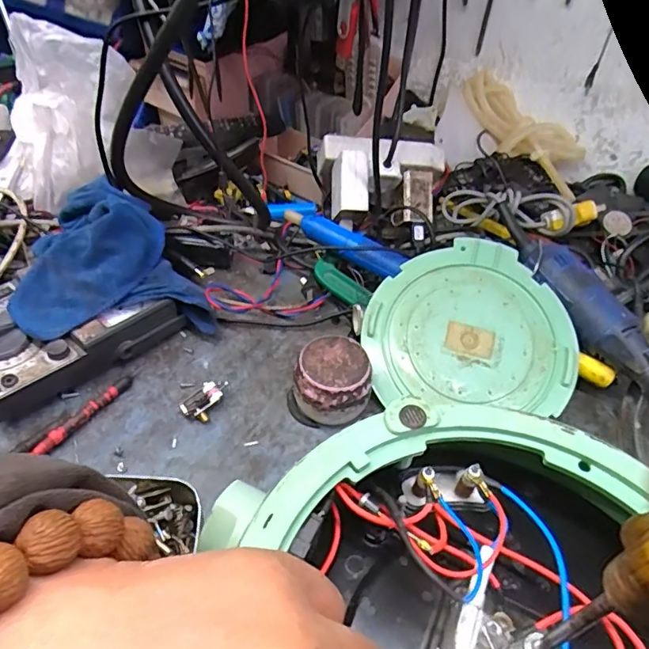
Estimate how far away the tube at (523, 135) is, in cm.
63.1
